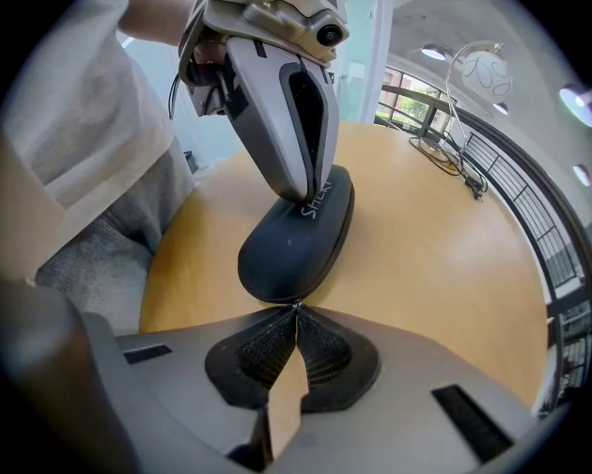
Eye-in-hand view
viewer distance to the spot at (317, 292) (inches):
5
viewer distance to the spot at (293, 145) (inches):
3
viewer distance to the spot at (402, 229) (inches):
6
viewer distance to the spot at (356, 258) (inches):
6
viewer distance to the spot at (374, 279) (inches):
5
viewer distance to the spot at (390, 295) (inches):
5
